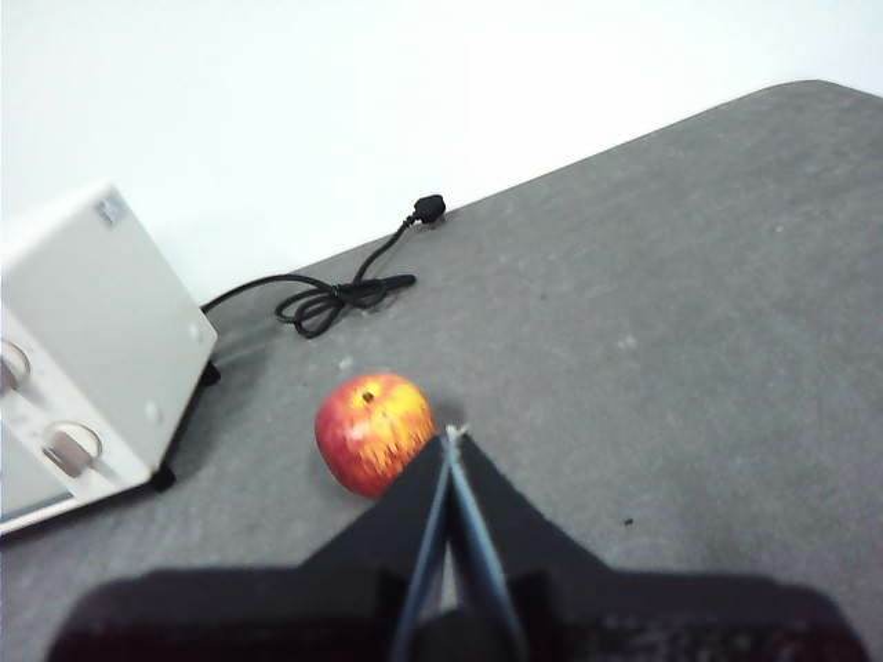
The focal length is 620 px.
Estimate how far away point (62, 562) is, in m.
0.465
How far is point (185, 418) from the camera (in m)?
0.579
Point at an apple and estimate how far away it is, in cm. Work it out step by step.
Position in the image: (370, 432)
Endpoints: (331, 469), (415, 385)
Size in pixels = √((415 − 331)² + (469 − 385)²) = 119 px
Actual size ≈ 7.2 cm
Distance = focal length × actual size ÷ size in pixels = 620 × 7.2 ÷ 119 = 37.5 cm
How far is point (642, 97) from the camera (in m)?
0.713
